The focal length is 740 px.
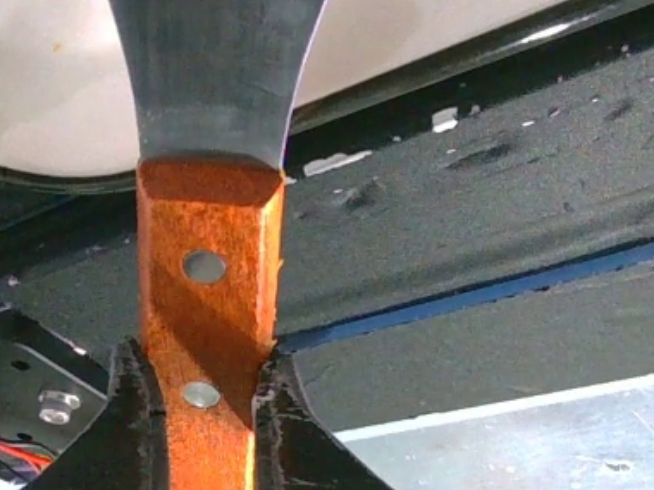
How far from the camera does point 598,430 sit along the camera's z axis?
0.258 meters

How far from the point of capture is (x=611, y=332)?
20.7 centimetres

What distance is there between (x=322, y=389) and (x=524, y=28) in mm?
136

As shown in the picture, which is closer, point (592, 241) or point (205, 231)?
point (205, 231)

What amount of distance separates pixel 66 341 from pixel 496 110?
0.146 m

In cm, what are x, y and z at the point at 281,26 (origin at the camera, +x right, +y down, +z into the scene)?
(-0.7, -3.0, 10.2)

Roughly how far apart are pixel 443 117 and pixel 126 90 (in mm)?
63

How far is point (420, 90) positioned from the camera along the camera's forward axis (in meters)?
0.152

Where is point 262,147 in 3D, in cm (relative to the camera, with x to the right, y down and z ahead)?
(-1.0, -1.5, 11.4)

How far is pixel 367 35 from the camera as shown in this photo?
0.439 ft

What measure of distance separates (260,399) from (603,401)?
0.162 meters

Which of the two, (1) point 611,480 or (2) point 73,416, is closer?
(2) point 73,416

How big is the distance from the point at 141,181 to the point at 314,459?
5.1 centimetres

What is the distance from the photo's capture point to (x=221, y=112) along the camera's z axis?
0.362 feet

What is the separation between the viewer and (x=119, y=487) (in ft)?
0.251

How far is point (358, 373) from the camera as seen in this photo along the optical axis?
0.227 m

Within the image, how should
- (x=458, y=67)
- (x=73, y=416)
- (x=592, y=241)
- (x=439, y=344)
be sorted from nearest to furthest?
(x=458, y=67), (x=592, y=241), (x=439, y=344), (x=73, y=416)

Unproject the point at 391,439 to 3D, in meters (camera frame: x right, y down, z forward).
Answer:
(0.022, 0.069, 0.266)

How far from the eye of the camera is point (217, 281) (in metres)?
0.119

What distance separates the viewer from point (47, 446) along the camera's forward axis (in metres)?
0.275

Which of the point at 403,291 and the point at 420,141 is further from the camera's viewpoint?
the point at 403,291

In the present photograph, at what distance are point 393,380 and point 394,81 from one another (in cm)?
11.5

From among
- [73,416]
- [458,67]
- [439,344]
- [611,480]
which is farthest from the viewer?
[611,480]
